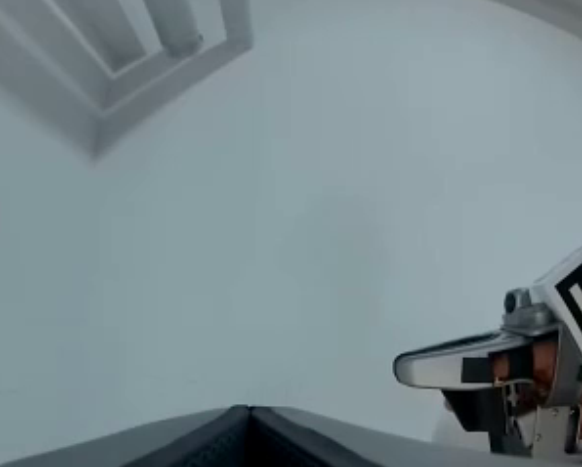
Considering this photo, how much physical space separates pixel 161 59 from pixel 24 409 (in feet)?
3.942

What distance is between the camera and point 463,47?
1024mm

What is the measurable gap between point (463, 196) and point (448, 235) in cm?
14.5

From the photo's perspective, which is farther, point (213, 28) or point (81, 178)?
point (213, 28)

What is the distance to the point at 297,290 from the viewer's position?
804 millimetres

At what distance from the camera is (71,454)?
5.5cm

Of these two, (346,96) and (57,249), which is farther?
(346,96)

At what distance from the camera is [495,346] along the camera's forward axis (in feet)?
0.664

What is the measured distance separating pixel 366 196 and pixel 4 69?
1002 mm

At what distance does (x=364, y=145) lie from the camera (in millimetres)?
902

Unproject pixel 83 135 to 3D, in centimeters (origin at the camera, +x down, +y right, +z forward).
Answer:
(-33.5, -65.9, 79.6)

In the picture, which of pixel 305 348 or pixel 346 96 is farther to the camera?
pixel 346 96

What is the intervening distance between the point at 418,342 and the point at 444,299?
0.147 metres

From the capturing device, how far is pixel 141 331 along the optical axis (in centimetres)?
75.4

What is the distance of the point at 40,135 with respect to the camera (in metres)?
0.603

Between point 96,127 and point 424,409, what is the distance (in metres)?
1.391

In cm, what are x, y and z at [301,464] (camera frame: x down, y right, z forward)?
(6.8, 0.5, 7.3)

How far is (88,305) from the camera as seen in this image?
755mm

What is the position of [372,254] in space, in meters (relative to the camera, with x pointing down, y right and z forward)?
(0.059, 0.231, 0.834)

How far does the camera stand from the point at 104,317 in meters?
0.752

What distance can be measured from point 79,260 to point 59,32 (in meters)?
0.709
